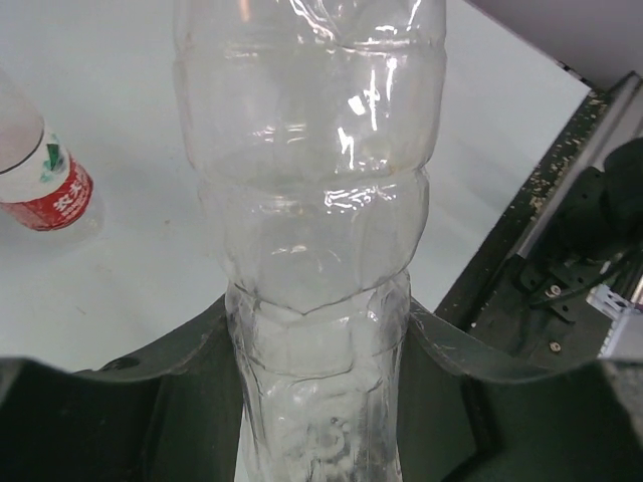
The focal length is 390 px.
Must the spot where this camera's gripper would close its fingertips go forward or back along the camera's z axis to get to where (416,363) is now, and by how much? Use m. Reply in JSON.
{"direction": "back", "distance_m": 0.052}

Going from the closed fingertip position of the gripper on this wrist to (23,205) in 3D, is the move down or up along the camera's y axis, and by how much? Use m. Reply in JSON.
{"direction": "up", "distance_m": 0.045}

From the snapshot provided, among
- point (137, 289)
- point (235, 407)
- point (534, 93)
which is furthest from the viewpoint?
point (534, 93)

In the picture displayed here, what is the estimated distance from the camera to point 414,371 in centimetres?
10.0

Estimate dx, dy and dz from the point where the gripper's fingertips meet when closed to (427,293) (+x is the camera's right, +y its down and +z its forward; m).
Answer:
(0.103, 0.031, 0.236)

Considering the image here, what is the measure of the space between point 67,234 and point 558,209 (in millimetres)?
495

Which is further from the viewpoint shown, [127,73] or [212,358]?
[127,73]

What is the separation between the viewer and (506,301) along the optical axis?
390 millimetres

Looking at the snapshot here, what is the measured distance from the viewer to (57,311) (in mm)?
329

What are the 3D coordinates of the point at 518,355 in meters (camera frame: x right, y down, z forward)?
(0.184, 0.106, 0.370)

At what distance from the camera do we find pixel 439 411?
7.8cm

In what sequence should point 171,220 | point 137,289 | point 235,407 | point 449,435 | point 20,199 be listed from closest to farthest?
point 449,435 → point 235,407 → point 20,199 → point 137,289 → point 171,220

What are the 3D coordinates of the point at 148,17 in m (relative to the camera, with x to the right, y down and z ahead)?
(-0.210, -0.269, 0.461)

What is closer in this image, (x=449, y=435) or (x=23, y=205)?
(x=449, y=435)

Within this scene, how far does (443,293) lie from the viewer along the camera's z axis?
388 millimetres

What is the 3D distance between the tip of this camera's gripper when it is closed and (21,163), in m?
0.224

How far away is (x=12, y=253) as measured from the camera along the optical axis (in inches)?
13.41

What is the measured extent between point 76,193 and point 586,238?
0.465 meters

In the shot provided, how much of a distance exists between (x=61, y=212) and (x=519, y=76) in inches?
21.77

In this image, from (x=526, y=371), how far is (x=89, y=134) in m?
0.445

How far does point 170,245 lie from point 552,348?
37.6 centimetres

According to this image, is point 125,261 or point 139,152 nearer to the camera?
point 125,261

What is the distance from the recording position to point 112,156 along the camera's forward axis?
1.274ft

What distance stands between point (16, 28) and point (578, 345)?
26.65 inches

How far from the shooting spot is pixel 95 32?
0.441 meters

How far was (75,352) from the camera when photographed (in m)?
0.320

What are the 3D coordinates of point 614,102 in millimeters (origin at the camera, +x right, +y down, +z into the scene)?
(399, -195, 536)
